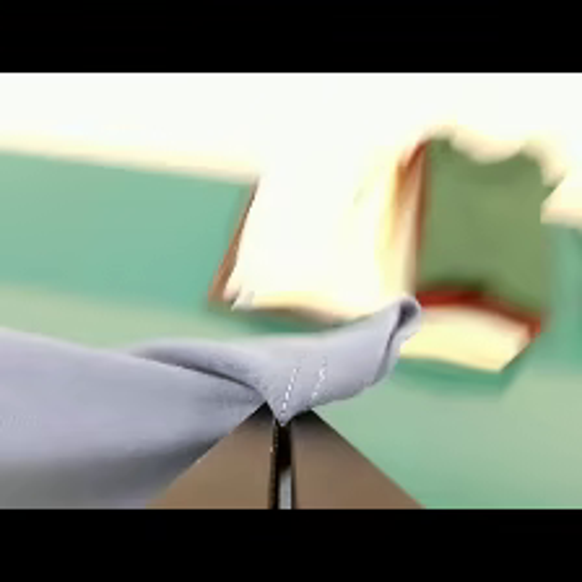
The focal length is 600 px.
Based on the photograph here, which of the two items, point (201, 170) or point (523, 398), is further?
point (201, 170)

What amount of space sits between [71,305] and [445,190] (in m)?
0.530

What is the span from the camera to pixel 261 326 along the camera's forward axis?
779mm

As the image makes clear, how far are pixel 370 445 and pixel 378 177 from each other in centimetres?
42.7

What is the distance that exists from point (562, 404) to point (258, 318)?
379mm

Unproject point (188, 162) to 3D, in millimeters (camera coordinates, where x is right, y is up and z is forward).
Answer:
(-110, 275, 1018)

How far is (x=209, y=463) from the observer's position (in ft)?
0.403

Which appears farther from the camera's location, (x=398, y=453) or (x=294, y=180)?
(x=294, y=180)

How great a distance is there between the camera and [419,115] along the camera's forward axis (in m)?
0.900

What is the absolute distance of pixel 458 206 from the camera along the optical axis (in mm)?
798

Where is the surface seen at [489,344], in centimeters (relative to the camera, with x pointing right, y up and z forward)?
(29.2, -2.6, 73.4)

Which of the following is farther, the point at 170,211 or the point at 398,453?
the point at 170,211

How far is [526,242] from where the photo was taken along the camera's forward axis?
78.1 centimetres

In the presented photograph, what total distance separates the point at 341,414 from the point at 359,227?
11.53 inches

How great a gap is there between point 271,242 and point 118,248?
228 mm

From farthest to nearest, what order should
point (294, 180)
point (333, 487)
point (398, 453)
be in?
point (294, 180) > point (398, 453) > point (333, 487)

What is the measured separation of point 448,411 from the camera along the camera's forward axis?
2.265 feet

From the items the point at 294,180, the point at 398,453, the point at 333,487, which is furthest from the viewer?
the point at 294,180

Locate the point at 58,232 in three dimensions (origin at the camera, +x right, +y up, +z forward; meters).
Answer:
(-0.293, 0.137, 0.899)

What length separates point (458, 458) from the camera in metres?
0.651

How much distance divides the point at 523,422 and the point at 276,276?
0.349 m

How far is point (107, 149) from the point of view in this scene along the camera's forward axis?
1.041 metres

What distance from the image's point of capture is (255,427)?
0.144 m
